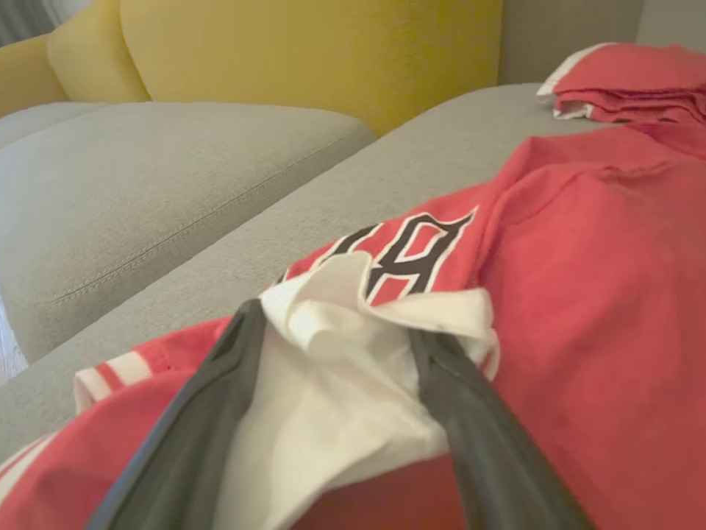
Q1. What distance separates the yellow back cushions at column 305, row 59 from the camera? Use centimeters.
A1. 65.4 cm

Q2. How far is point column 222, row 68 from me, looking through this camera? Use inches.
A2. 33.2 in

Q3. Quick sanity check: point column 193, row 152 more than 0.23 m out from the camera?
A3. yes

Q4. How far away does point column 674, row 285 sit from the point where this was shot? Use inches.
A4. 3.9 in

